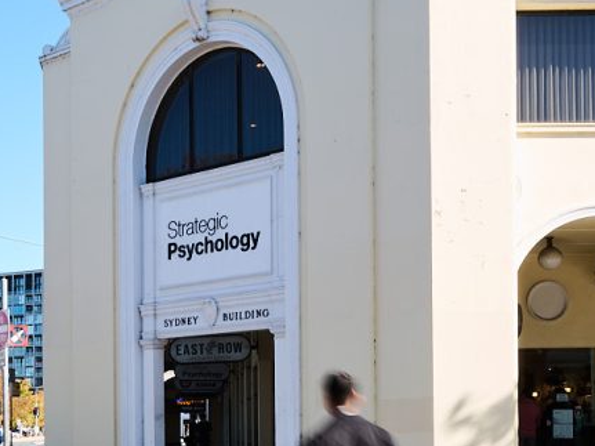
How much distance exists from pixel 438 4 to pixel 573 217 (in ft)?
12.2

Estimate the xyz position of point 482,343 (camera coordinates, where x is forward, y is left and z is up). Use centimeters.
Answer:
(1602, -254, -168)

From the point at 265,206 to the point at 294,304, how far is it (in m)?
1.76

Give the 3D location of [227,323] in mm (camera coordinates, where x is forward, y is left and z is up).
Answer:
(18470, 1152, -1648)

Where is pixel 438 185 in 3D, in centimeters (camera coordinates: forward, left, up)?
(1628, -194, 50)

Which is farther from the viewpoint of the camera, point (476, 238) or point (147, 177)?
point (147, 177)

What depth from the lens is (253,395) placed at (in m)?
26.8

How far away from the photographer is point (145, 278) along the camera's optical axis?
19618mm

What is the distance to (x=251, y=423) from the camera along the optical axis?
2739 cm

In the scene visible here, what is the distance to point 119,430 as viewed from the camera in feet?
62.9

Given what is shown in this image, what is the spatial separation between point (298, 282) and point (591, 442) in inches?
288

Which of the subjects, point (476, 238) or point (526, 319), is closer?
point (476, 238)

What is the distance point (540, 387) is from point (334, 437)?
1603 cm

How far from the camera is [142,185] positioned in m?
19.9

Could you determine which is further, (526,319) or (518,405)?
(526,319)

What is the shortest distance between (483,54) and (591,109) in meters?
2.12

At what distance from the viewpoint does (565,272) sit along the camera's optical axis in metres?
21.5

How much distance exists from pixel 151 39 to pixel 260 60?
2283 millimetres

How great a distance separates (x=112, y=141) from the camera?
20.1 metres

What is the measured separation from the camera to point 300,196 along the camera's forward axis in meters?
17.6

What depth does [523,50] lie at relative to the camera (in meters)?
17.6
